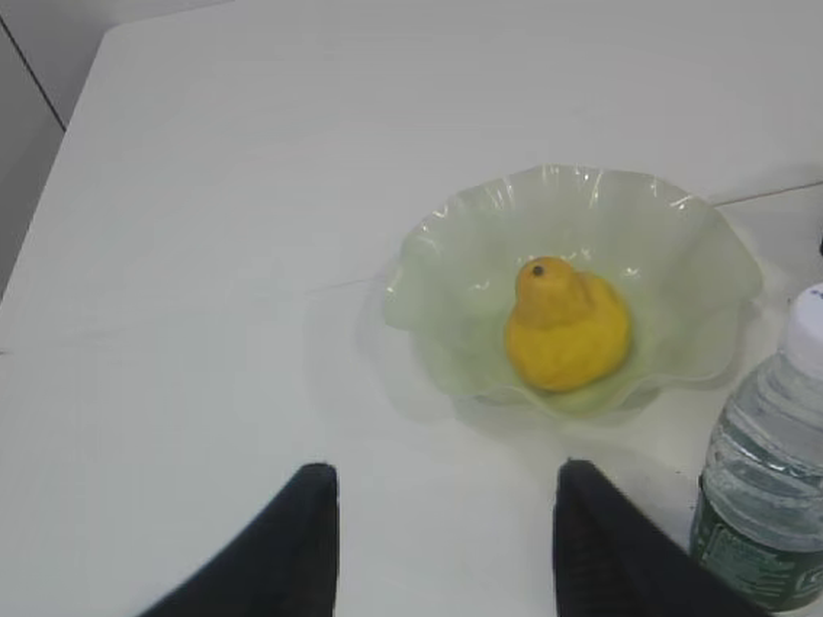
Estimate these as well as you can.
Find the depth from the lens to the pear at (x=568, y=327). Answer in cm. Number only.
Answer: 39.7
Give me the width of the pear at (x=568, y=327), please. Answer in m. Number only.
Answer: 0.070
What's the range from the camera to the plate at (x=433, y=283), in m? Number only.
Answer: 0.477
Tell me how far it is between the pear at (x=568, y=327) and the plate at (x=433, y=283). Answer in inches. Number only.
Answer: 4.5
